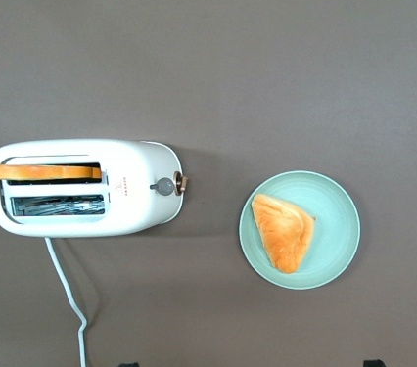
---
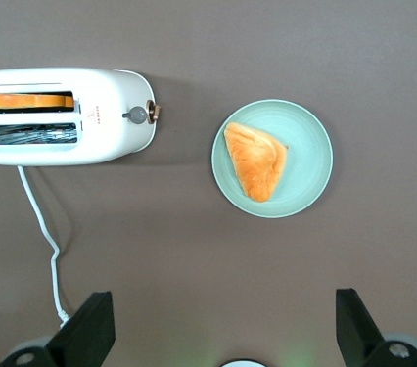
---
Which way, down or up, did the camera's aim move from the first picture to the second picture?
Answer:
down
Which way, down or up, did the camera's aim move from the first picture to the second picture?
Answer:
down
